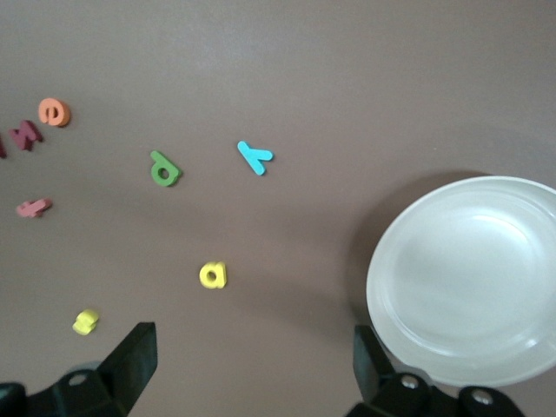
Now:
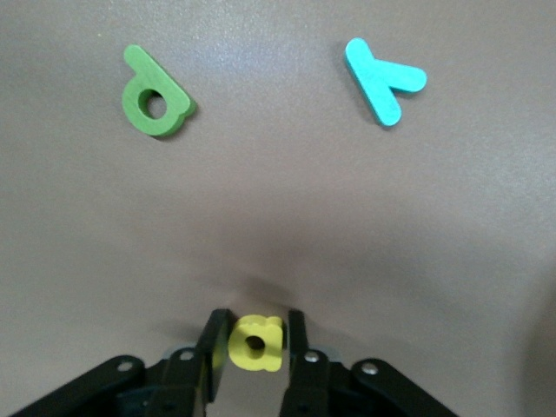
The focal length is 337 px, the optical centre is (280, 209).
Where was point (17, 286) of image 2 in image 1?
[113, 254]
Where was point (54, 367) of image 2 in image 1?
[131, 291]
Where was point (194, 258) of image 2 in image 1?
[187, 236]
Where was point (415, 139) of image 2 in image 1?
[273, 178]
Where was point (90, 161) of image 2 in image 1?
[140, 198]
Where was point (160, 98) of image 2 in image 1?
[166, 170]
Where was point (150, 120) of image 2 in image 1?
[163, 180]
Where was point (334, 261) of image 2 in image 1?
[246, 233]
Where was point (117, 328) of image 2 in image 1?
[157, 271]
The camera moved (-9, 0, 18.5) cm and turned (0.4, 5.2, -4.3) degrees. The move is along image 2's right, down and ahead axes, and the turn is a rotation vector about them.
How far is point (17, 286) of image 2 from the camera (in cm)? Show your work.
In image 1: (113, 254)
Lens distortion: small
Corrected for the turn = (113, 254) rotated by (-0.4, -5.2, 4.3) degrees = (70, 244)
Parallax in x = 70 - 17 = 53 px
Pixels from centre = 70 - 280 = -210 px
Depth = (focal length × move right - pixels from centre × move ahead) / parallax = (337 × (-9) - (-210) × 18.5) / 53 = (-3033 - (-3885)) / 53 = 852 / 53 = 16.1 cm
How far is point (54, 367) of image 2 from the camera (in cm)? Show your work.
In image 1: (131, 291)
Lens distortion: small
Corrected for the turn = (131, 291) rotated by (-0.4, -5.2, 4.3) degrees = (86, 284)
Parallax in y = 284 - 367 = -83 px
Pixels from centre = 284 - 209 = 75 px
Depth = (focal length × move down - pixels from centre × move ahead) / parallax = (337 × 0 - 75 × 18.5) / (-83) = (0 - 1387.5) / (-83) = -1387.5 / (-83) = 16.7 cm
